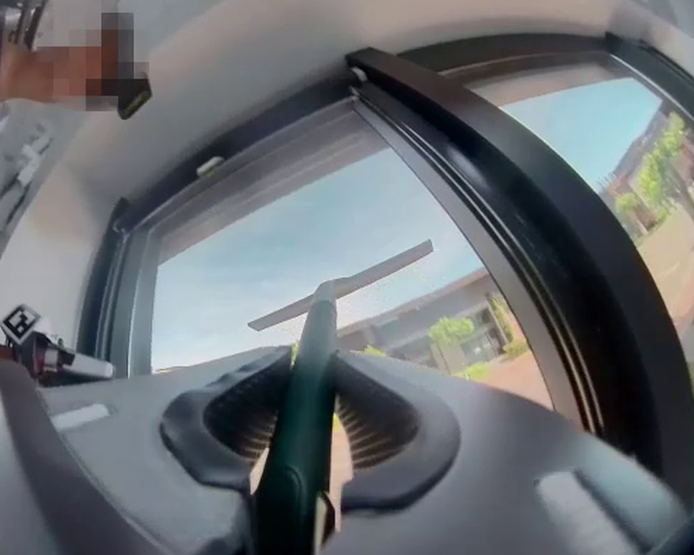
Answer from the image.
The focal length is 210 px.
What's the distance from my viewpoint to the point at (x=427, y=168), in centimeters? approx. 30.2cm
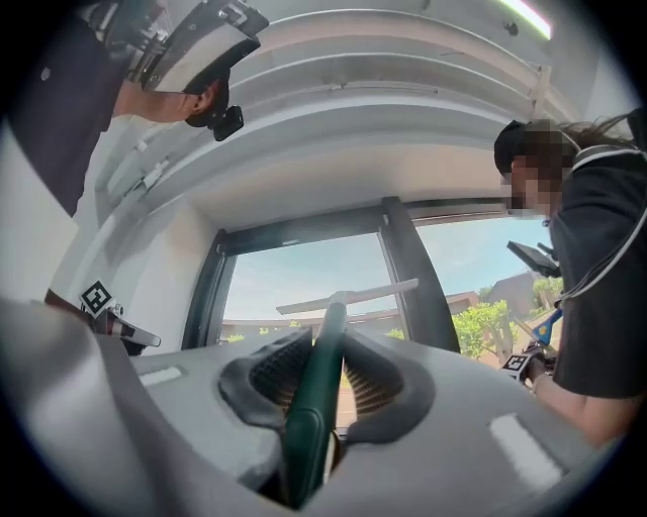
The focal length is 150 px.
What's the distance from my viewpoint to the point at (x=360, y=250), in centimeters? approx. 72.4cm
